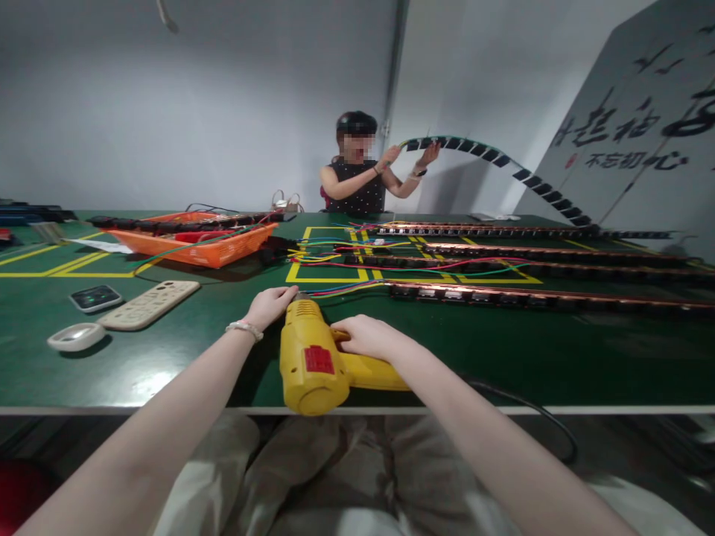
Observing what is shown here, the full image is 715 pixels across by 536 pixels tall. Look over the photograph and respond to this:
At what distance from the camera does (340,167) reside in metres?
1.275

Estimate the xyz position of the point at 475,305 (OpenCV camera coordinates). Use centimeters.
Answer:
(23.3, 10.1, 49.7)

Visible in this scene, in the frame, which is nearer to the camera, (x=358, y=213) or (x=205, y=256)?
(x=205, y=256)

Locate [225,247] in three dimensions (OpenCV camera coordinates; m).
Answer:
(-0.336, -0.069, 0.581)

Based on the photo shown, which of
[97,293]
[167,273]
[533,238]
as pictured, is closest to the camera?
[97,293]

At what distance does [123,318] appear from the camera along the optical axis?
1.201 ft

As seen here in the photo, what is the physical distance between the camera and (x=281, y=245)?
69.7cm

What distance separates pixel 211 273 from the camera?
1.832 feet

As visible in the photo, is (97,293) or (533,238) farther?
(533,238)

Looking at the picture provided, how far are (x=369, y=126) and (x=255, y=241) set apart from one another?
96.7 cm

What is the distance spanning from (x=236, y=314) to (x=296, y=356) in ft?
0.722

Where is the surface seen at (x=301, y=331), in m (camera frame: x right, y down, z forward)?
(-0.074, 0.111, 0.306)

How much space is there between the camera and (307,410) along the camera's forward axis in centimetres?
23.7

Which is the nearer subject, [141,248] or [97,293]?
[97,293]

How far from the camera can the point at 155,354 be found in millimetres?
314

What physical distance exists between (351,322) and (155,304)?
1.208 ft

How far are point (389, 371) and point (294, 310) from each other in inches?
6.84

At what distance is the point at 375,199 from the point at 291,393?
1.320m

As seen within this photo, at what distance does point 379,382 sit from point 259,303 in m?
0.235

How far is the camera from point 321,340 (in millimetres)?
304

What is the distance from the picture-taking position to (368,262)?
0.639 meters

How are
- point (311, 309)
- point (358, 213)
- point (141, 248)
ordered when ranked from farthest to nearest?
point (358, 213)
point (141, 248)
point (311, 309)

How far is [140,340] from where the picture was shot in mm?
334
